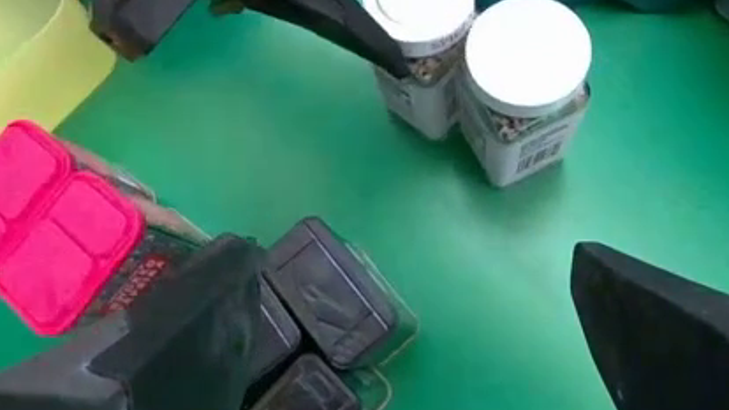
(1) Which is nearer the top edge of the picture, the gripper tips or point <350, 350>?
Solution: the gripper tips
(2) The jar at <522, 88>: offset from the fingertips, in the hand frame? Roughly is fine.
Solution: right by 0.05 metres, up by 0.01 metres, forward by 0.11 metres
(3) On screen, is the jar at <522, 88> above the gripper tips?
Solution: yes
